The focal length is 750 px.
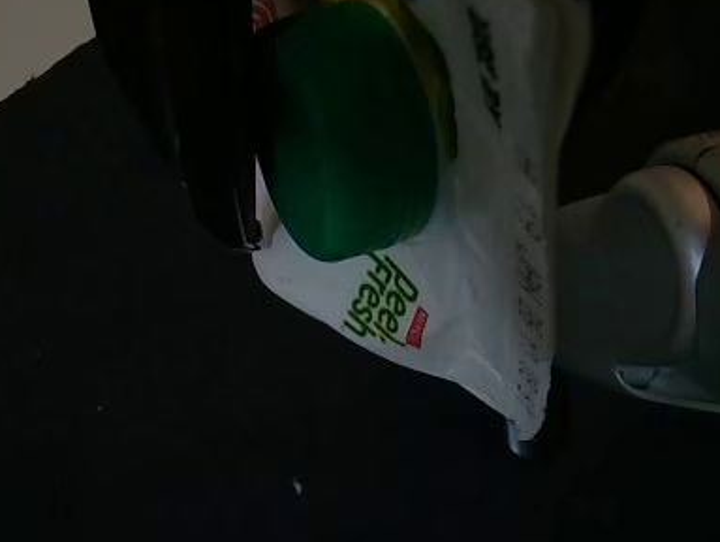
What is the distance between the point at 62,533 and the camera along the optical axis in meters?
0.557

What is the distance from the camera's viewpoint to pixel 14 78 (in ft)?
2.432

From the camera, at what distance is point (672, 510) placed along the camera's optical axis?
0.531 meters

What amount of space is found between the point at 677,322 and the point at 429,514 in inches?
11.71

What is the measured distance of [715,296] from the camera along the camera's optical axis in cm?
27.5

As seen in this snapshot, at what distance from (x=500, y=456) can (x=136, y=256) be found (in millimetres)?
338

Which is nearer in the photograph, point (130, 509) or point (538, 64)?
point (538, 64)

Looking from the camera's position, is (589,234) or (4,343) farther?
(4,343)

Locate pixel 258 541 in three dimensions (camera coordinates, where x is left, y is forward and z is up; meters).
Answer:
(0.075, 0.541, -0.200)

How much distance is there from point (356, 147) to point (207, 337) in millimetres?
533

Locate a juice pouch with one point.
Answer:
(489,234)

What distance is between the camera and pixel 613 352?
1.112 ft

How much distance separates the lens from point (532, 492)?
0.539 metres

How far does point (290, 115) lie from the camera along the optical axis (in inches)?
3.11

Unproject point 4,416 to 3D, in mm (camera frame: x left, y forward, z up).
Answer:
(297, 595, -121)

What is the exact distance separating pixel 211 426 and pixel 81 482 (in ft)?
0.378

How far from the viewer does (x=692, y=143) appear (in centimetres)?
30.0

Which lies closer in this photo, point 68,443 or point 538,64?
point 538,64
